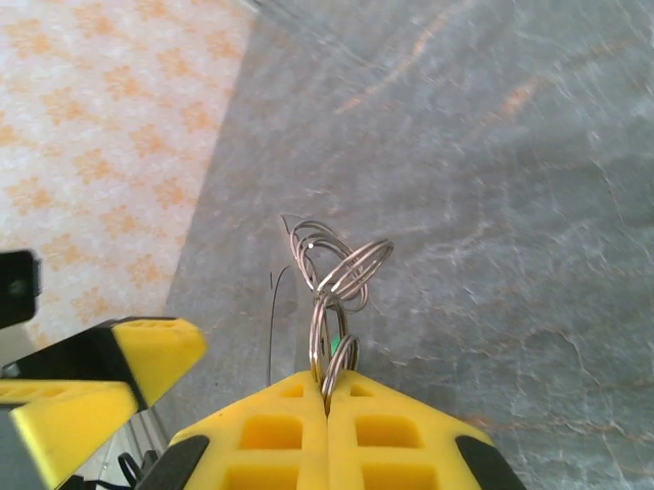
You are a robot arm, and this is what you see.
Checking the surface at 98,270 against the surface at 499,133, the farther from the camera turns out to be the surface at 98,270.
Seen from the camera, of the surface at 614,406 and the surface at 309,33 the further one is the surface at 309,33.
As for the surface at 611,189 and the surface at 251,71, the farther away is the surface at 251,71.
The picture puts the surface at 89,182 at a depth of 62 centimeters.
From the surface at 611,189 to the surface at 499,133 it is 7 centimeters.
